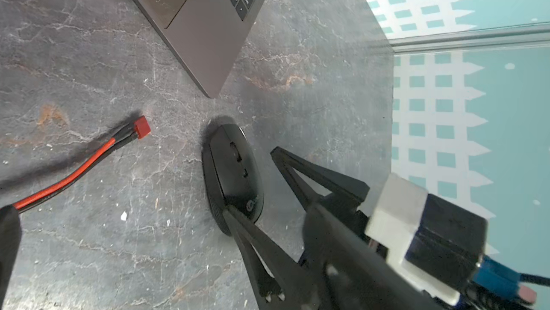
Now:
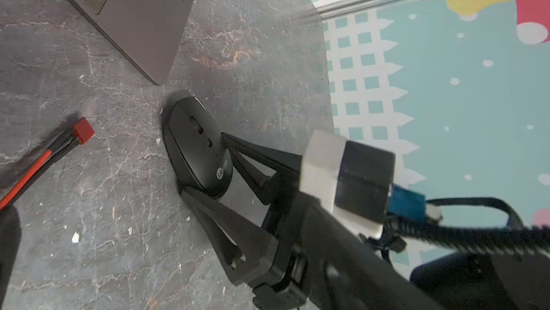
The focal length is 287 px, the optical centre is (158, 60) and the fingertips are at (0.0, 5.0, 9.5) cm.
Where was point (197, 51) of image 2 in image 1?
[251, 70]
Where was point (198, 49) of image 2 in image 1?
[252, 69]
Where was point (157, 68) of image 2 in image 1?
[210, 82]
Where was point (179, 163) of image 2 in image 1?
[213, 183]
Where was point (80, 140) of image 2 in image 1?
[138, 135]
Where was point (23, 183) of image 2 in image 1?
[91, 162]
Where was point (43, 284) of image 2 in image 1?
[95, 246]
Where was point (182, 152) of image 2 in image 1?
[217, 173]
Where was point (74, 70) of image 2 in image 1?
[140, 74]
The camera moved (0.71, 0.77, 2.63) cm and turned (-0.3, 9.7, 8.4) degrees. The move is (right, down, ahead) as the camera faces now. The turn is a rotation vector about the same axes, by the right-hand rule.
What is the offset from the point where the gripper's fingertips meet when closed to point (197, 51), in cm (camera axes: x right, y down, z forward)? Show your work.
Match in image 1: (251, 70)
Lens distortion: small
With the camera's turn undone = (251, 70) rotated by (0.3, -9.7, -8.4) degrees = (200, 58)
Parallax in y = 58 - 51 = 7 px, too small to triangulate
Depth ≈ 31.5 cm
Right of the camera = (x - centre x) * depth / focal length = (197 - 158) * 31.5 / 287 = 4.3 cm
Down from the camera = (y - centre y) * depth / focal length = (51 - 60) * 31.5 / 287 = -1.0 cm
From the fingertips = (right, down, depth) - fingertips = (4.3, -1.0, 31.5) - (0.0, 5.0, 9.5) = (4.3, -6.0, 22.0) cm
Would closing now pinch that exact spot? no
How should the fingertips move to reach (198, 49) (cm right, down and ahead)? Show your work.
Match in image 1: (252, 69)
Lens distortion: small
With the camera's turn undone = (252, 69) rotated by (0.3, -9.7, -8.4) degrees = (201, 57)
Parallax in y = 57 - 49 = 8 px, too small to triangulate
Depth ≈ 32.0 cm
Right of the camera = (x - centre x) * depth / focal length = (198 - 158) * 32.0 / 287 = 4.5 cm
Down from the camera = (y - centre y) * depth / focal length = (49 - 60) * 32.0 / 287 = -1.2 cm
From the fingertips = (right, down, depth) - fingertips = (4.5, -1.2, 32.0) - (0.0, 5.0, 9.5) = (4.5, -6.2, 22.5) cm
Would closing now pinch that exact spot? no
